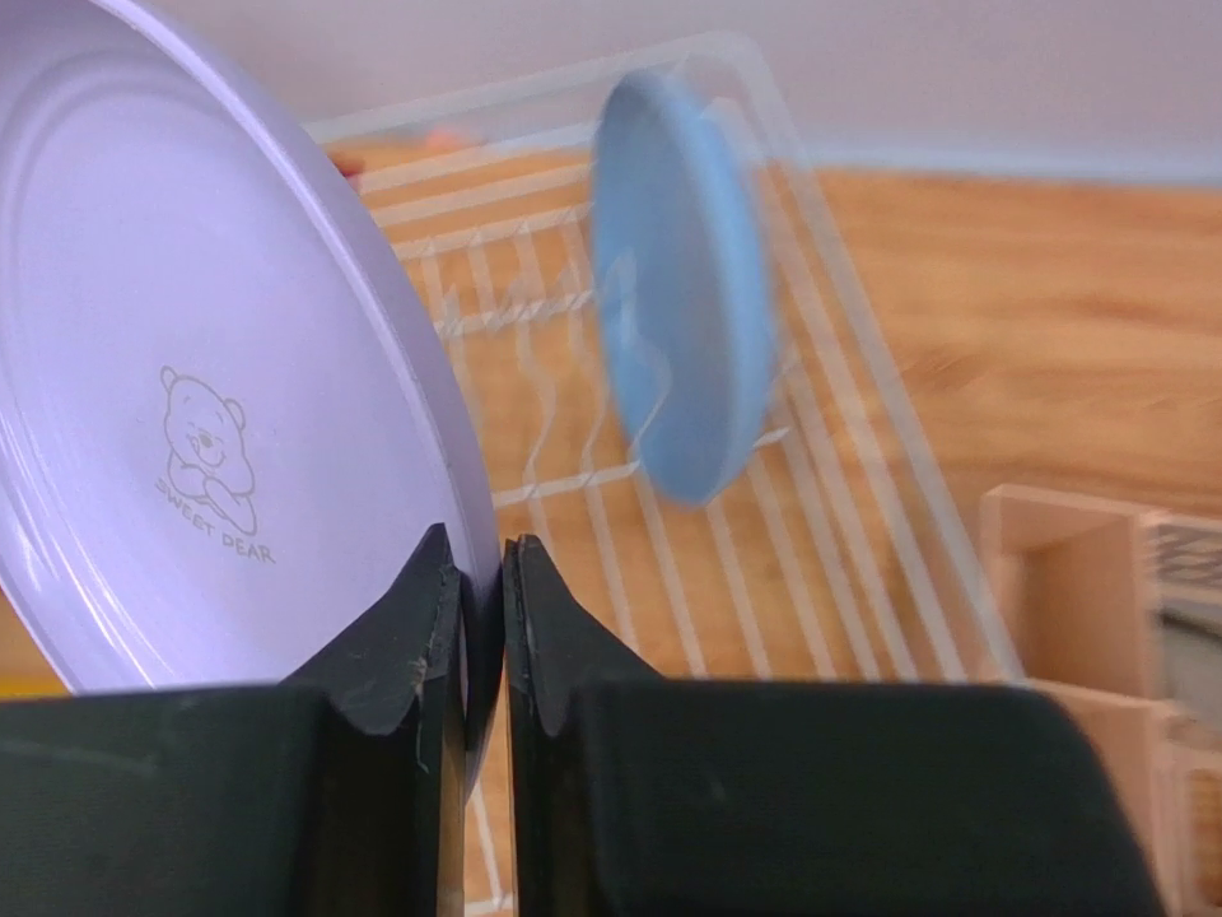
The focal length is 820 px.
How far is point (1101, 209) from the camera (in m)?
0.51
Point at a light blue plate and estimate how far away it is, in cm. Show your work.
Pixel: (681, 287)
Opposite edges: (653, 68), (710, 499)
Apparent span = √((710 − 653)² + (499 − 68)²) = 435 px
Real span ≈ 18.9 cm
Distance = focal length × real span ÷ apparent span = 820 × 18.9 ÷ 435 = 35.6 cm
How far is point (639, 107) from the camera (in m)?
0.36
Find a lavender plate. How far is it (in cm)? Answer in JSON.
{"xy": [164, 364], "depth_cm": 18.7}
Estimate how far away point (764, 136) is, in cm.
53.1
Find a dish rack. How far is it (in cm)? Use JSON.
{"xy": [833, 516], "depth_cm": 45.5}
